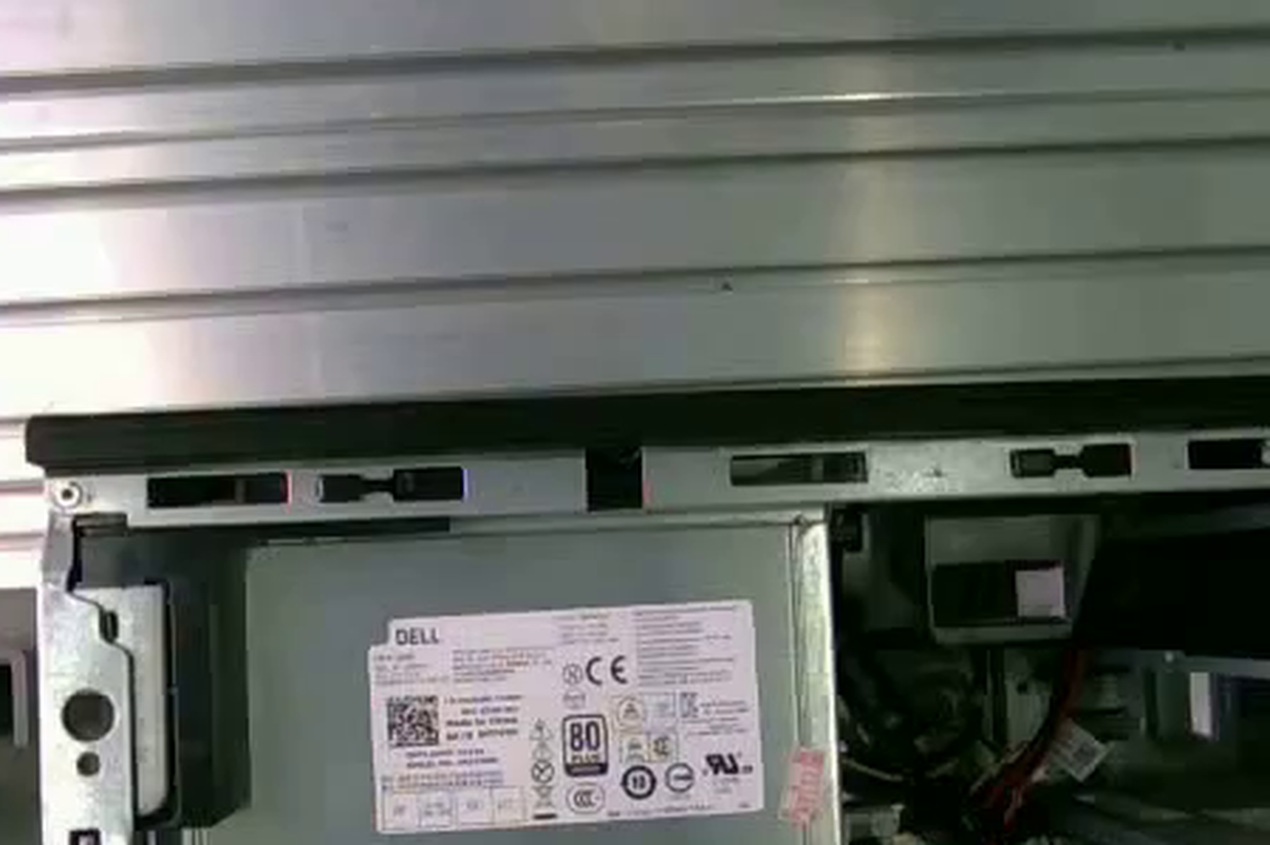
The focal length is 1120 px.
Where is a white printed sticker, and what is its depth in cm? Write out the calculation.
Location: (592, 713)
Endpoints: (371, 727), (755, 706)
Size in pixels = sqrt((755 - 371)**2 + (727 - 706)**2) = 385 px
Physical size ~ 7.6 cm
Depth = focal length * physical size / size in pixels = 1120 * 7.6 / 385 = 22.1 cm
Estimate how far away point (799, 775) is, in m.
0.223
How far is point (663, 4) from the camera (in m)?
0.388
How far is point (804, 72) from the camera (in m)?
0.389
